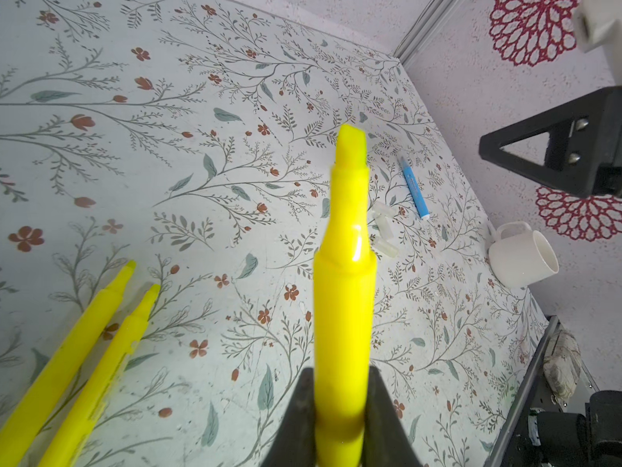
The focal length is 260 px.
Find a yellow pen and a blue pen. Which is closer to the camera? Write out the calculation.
Yellow pen: at (40, 393), depth ≈ 14.6 cm
Blue pen: at (409, 176), depth ≈ 46.0 cm
Comparison: 14.6 < 46.0
Answer: yellow pen
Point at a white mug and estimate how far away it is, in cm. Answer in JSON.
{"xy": [524, 261], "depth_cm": 48.7}
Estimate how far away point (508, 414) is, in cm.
37.6
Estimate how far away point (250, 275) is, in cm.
24.7
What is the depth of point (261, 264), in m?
0.257
